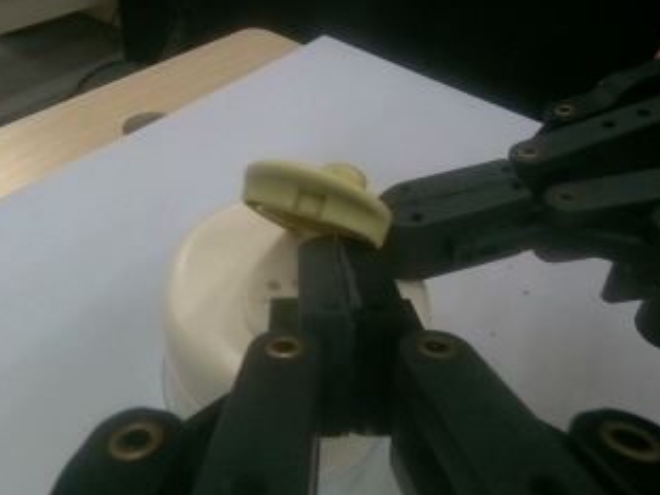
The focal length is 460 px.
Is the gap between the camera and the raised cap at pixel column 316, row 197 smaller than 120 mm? Yes
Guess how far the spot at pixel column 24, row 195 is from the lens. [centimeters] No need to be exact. 28 cm
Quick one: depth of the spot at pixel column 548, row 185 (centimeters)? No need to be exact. 13 cm
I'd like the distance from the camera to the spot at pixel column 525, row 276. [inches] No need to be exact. 13 in
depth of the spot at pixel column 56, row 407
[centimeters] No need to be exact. 20 cm
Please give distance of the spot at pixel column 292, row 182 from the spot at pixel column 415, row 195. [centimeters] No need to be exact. 4 cm
